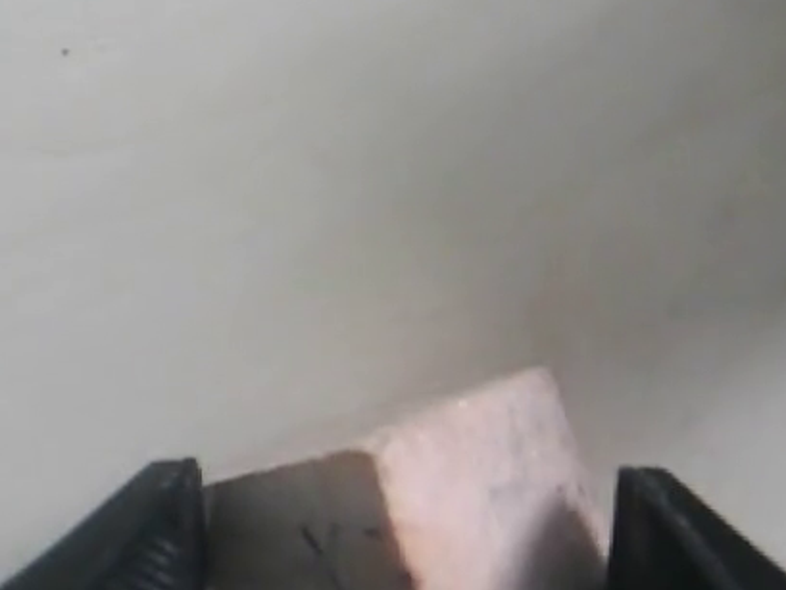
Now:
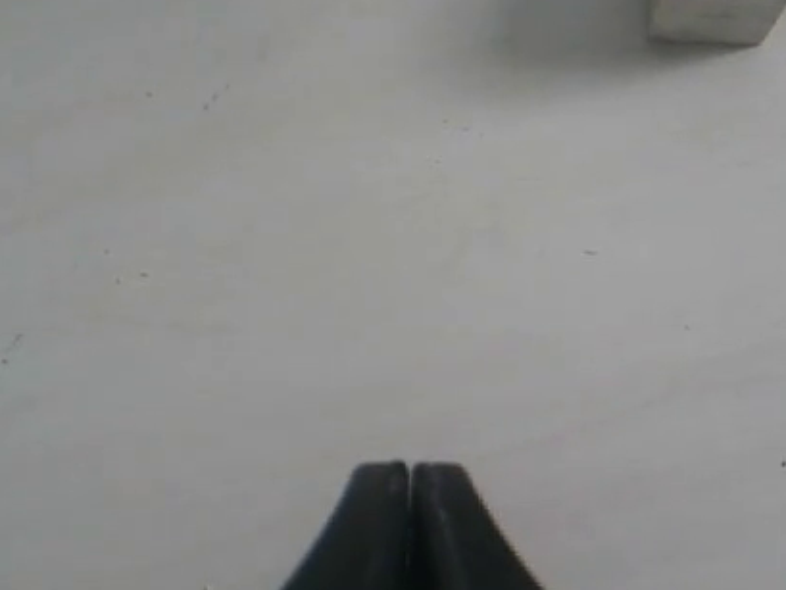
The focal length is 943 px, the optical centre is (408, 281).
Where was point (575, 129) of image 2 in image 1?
out of view
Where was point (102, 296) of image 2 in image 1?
out of view
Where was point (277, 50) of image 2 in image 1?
out of view
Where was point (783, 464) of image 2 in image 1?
out of view
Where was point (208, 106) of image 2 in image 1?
out of view
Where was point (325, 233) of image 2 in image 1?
out of view
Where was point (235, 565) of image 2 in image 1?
out of view
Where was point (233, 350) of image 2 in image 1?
out of view
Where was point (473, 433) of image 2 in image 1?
out of view
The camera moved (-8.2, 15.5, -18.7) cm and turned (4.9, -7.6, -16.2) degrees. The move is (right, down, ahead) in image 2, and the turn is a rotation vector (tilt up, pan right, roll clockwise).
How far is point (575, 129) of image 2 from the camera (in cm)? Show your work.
Same point in image 1: out of view, so can't triangulate
Estimated depth: about 33.5 cm
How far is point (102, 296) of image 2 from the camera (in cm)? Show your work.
Same point in image 1: out of view, so can't triangulate
Estimated depth: about 34.7 cm
